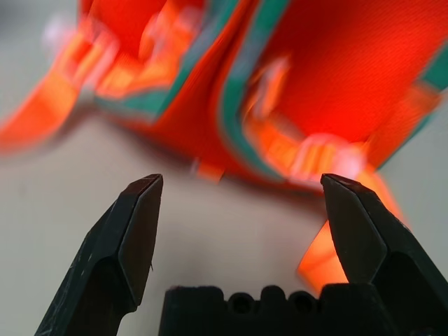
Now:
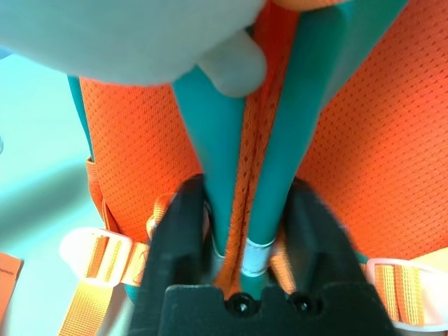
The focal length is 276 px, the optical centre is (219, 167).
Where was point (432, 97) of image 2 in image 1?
out of view
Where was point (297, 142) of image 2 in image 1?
out of view
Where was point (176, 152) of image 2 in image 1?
out of view
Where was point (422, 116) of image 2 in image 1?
out of view
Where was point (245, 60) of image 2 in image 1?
out of view
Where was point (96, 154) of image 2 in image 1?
out of view
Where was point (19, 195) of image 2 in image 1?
out of view
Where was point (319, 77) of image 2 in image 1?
out of view
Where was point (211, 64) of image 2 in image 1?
out of view
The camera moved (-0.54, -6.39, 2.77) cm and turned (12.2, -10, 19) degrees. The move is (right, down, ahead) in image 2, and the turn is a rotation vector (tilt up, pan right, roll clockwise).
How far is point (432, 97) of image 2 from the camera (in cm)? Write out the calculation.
Same point in image 1: out of view, so can't triangulate
Depth ≈ 11.0 cm
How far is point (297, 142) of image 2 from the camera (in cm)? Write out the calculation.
Same point in image 1: out of view, so can't triangulate
Depth ≈ 8.7 cm
